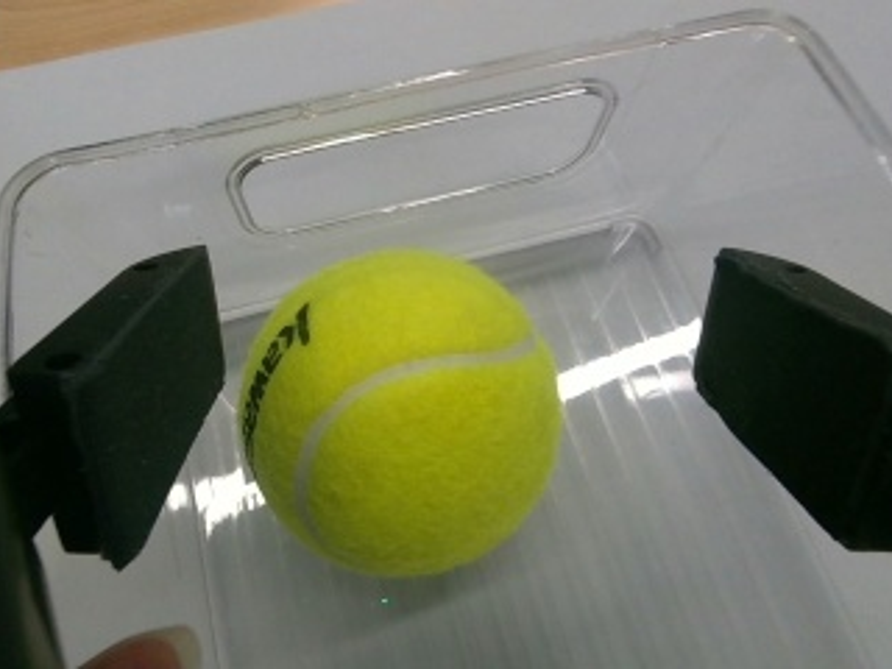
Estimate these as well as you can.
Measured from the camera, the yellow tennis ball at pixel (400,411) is 10 cm away.
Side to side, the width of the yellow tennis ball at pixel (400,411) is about 6 cm.
